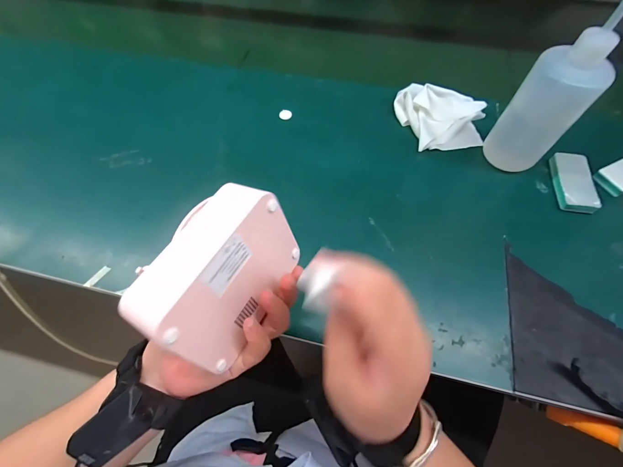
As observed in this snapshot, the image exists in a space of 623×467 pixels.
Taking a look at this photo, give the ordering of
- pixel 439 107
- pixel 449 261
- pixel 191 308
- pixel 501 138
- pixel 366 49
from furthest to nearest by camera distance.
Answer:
1. pixel 366 49
2. pixel 439 107
3. pixel 501 138
4. pixel 449 261
5. pixel 191 308

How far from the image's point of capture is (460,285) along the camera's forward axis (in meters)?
0.359

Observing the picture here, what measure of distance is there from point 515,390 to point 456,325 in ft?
0.258

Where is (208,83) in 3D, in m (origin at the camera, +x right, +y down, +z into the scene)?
(-0.185, -0.268, 0.540)

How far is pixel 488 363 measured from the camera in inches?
12.75

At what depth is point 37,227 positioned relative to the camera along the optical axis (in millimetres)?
417

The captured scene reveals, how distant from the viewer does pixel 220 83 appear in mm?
540

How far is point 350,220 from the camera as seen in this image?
0.413 m

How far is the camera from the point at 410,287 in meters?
0.367

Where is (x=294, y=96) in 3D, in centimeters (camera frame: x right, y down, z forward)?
(-3.0, -24.0, 52.9)

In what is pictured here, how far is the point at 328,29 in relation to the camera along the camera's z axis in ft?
2.747

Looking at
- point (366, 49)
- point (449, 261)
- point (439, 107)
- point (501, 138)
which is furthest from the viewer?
point (366, 49)

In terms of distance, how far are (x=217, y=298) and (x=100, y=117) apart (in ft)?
1.582

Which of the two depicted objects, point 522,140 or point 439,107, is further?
point 439,107

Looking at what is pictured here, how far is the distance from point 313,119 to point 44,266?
43.6 centimetres

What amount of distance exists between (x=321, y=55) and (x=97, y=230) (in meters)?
0.776

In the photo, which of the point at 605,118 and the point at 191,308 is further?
the point at 605,118

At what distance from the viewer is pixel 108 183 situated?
43.9cm

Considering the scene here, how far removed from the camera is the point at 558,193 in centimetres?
41.1

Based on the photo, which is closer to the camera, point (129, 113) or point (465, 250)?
point (465, 250)

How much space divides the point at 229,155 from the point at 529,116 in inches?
16.17

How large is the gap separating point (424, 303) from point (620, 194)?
1.059 ft

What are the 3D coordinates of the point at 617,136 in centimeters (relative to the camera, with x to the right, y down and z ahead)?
(47.0, -15.0, 46.4)
